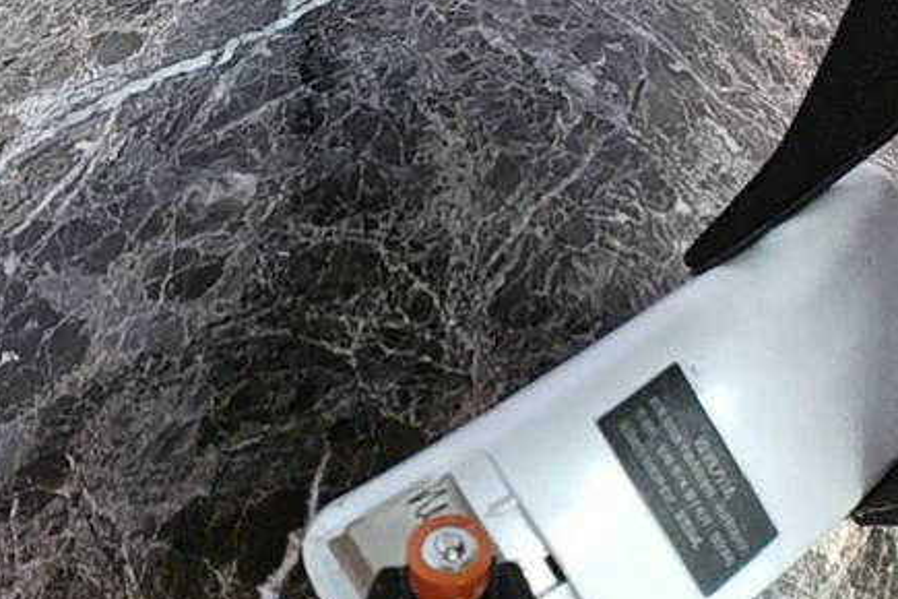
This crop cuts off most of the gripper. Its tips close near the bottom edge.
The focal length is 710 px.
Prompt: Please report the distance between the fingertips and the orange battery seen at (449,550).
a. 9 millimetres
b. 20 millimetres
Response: b

